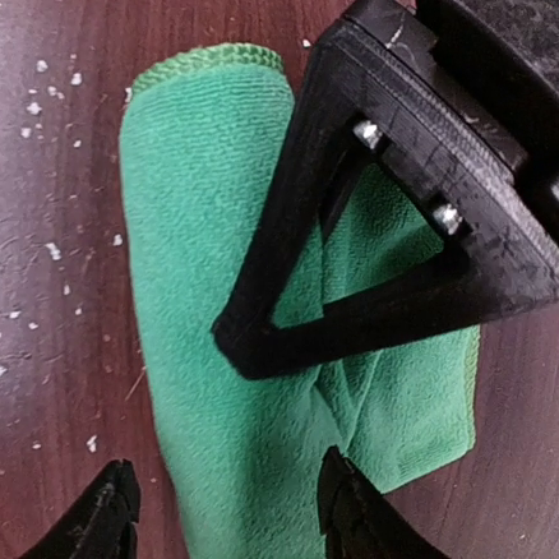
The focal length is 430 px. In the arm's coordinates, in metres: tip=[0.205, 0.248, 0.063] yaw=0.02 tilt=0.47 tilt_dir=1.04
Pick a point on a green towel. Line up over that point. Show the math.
Green towel: at (244, 444)
Spot straight below the gripper: (218, 458)
Error right in the picture ≈ 0.007 m
Error up in the picture ≈ 0.004 m
Picture right, in the arm's axes = (cos(yaw), sin(yaw)) = (cos(0.02), sin(0.02)) = (1.000, 0.020)
Picture up, in the arm's axes = (-sin(yaw), cos(yaw)) = (-0.020, 1.000)
Move = error right × picture right + error up × picture up = 0.007 × (1.000, 0.020) + 0.004 × (-0.020, 1.000) = (0.007, 0.004) m
Target = tip + move = (0.205, 0.248) + (0.007, 0.004) = (0.212, 0.252) m
Length of the move = √(0.007² + 0.004²) = 0.008 m
Lined up to begin with (within 0.02 m)? 0.008 < 0.02, so yes
